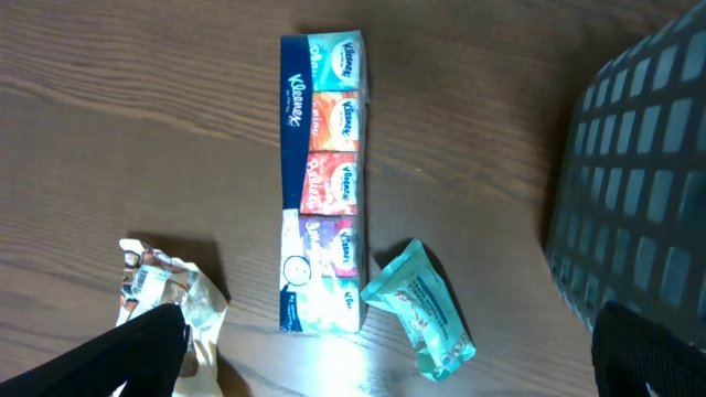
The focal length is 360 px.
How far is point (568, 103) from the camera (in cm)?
35.5
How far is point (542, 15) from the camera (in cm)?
35.6
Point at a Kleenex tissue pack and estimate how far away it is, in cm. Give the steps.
Location: (324, 82)
Edges: (323, 34), (323, 332)
Apparent size = 332 - 34 = 298 px
Actual size ~ 26.5 cm
Distance from the camera = focal length * actual size / apparent size = 360 * 26.5 / 298 = 32.0 cm
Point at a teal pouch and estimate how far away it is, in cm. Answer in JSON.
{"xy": [408, 291], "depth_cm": 31.9}
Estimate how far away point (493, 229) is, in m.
0.362
